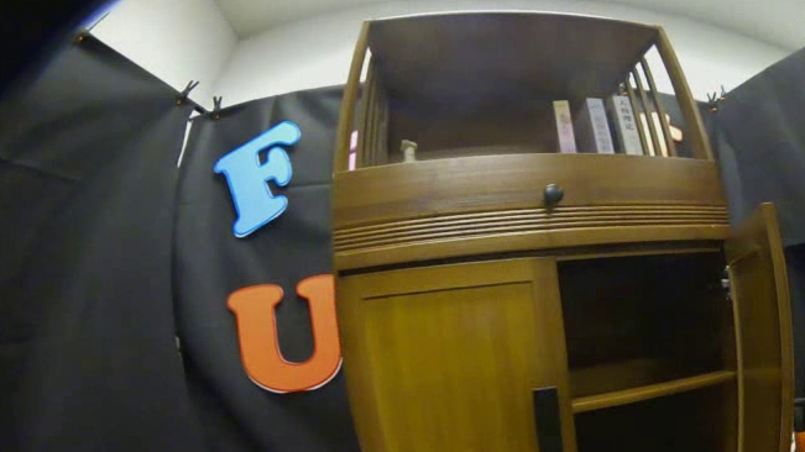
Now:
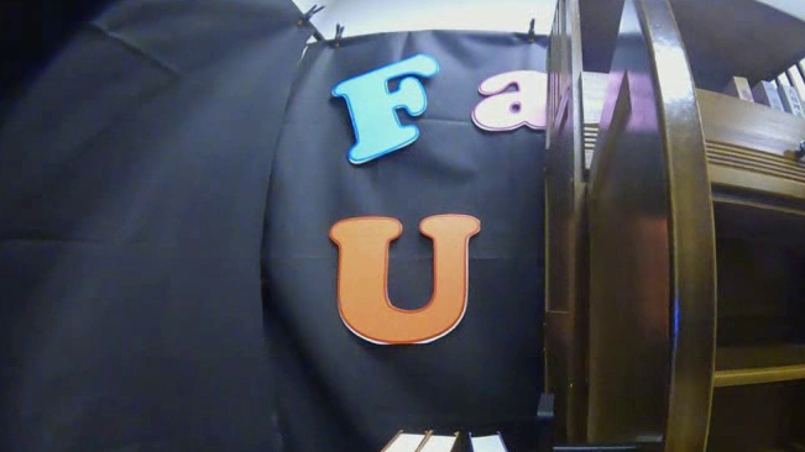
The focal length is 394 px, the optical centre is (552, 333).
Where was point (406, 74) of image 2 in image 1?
[273, 144]
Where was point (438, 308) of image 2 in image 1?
[320, 358]
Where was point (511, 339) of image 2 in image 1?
hidden
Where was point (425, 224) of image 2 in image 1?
[301, 286]
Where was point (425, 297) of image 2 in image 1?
[309, 349]
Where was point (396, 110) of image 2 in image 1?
[267, 182]
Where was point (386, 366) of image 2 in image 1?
[288, 411]
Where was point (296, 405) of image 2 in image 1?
[227, 448]
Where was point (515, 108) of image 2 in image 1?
hidden
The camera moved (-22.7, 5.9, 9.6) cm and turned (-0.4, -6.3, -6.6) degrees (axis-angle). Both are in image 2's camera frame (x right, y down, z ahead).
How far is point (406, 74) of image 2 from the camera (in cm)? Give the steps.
Same point in image 1: (273, 144)
Lens distortion: too large to triangulate
Estimated depth ≈ 70.2 cm
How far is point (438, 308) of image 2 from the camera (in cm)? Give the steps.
Same point in image 1: (320, 358)
Lens distortion: too large to triangulate
Estimated depth ≈ 76.2 cm
